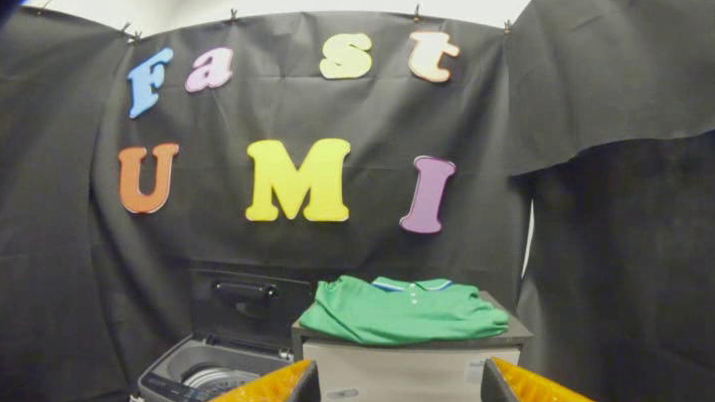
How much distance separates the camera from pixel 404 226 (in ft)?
3.469

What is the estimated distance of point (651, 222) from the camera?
429 mm

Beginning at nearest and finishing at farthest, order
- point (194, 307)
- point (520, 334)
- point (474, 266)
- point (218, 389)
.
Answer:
point (520, 334), point (218, 389), point (194, 307), point (474, 266)

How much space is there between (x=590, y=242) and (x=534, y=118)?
439mm

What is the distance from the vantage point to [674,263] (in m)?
0.355

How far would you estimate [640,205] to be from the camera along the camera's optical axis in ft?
1.526

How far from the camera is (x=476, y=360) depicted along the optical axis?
0.414 metres

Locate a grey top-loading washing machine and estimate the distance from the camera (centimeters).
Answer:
(198, 375), 64.3 centimeters

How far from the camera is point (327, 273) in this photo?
1.070 m

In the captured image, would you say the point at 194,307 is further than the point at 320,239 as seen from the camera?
No

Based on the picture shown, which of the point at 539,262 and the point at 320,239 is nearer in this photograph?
the point at 539,262

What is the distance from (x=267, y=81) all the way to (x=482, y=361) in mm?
1171

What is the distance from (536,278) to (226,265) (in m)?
1.073

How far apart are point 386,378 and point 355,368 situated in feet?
0.174

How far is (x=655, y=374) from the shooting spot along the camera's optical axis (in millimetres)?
324

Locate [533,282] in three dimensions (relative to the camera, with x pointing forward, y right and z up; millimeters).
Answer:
(910, 568, -298)

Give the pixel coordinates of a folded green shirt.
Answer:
(404,312)

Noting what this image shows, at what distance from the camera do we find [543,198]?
89.3 cm

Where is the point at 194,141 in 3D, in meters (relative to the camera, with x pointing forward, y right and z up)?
(1.108, -0.628, 0.275)
